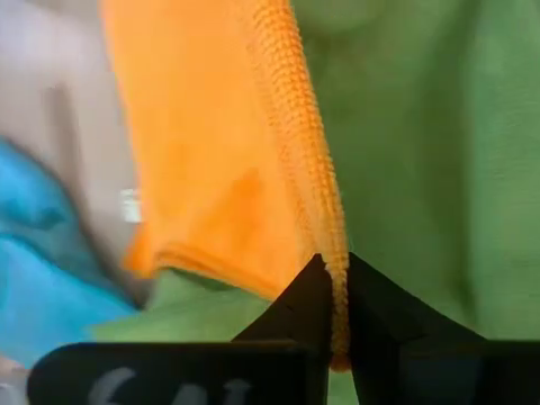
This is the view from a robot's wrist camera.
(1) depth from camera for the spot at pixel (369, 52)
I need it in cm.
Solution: 15.0 centimeters
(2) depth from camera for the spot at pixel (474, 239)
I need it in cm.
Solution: 13.2 centimeters
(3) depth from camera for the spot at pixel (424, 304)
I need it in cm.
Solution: 6.9 centimeters
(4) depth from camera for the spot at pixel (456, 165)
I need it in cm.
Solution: 13.6 centimeters
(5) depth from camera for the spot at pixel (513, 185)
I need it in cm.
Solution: 12.4 centimeters
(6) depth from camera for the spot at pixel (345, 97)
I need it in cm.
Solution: 15.8 centimeters
